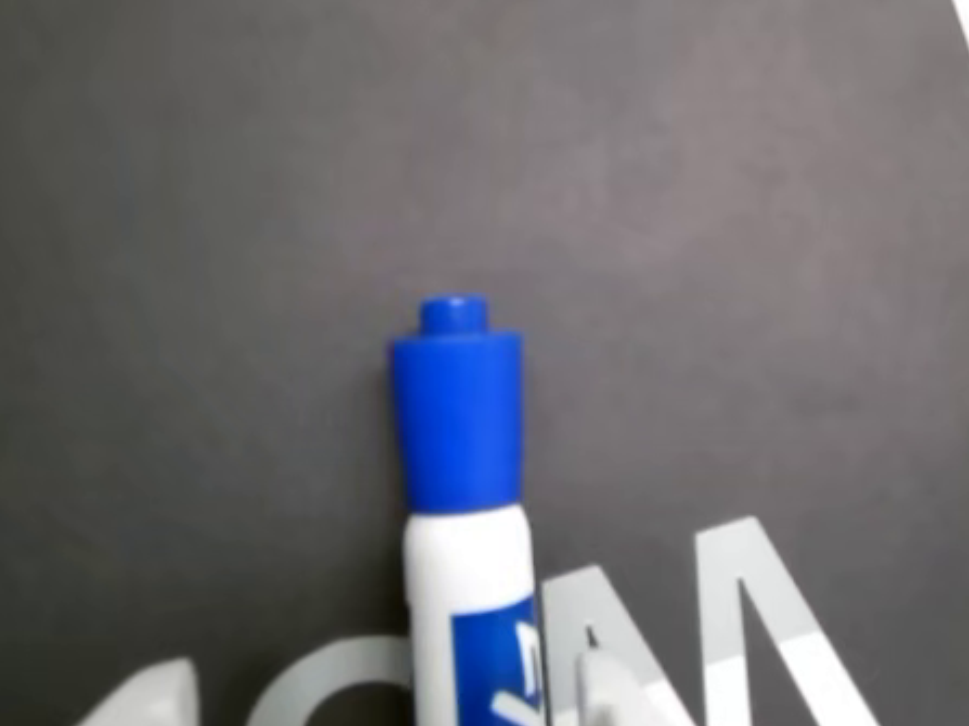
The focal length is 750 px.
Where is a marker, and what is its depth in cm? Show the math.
Location: (458, 399)
Edge pixels: (405, 574), (533, 566)
Apparent span = √((533 − 405)² + (574 − 566)²) = 128 px
True span ≈ 1.6 cm
Depth = focal length × true span / apparent span = 750 × 1.6 / 128 = 9.4 cm
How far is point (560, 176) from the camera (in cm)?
11.2
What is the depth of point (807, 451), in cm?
11.3
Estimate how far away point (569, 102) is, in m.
0.112
